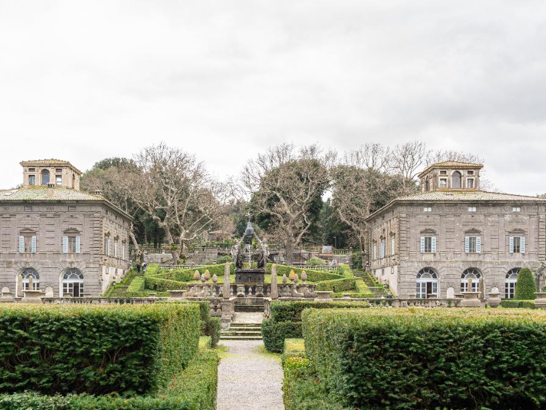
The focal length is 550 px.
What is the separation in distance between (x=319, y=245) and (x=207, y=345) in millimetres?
50912

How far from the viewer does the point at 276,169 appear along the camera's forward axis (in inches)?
2184

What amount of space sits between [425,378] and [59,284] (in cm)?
4027

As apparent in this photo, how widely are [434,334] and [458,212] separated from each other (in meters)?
39.1

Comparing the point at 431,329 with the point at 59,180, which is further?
the point at 59,180

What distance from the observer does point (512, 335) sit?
5815mm

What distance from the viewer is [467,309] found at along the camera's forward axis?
10.3 m

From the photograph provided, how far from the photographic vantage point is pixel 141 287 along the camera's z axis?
4112cm

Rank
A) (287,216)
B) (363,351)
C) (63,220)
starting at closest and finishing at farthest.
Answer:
(363,351) → (63,220) → (287,216)

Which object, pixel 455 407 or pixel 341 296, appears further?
pixel 341 296

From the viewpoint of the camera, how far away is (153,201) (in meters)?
50.1

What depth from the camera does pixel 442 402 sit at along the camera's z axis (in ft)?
18.7

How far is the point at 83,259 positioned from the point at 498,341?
130 feet

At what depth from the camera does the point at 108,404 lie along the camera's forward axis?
18.2ft

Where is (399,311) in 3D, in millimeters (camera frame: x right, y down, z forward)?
(1848, 1568, 8140)

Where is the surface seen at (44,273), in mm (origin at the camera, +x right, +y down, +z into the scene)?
(-17578, 5235, 41402)

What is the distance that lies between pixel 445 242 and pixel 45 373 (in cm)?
3986

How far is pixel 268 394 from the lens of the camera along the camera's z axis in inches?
471

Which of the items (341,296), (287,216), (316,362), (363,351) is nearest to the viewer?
(363,351)

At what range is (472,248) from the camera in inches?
1678

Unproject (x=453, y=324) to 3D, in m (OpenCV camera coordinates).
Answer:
(1.87, 1.24, 5.79)

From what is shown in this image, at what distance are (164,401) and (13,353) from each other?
1.97 m

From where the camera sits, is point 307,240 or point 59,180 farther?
point 307,240
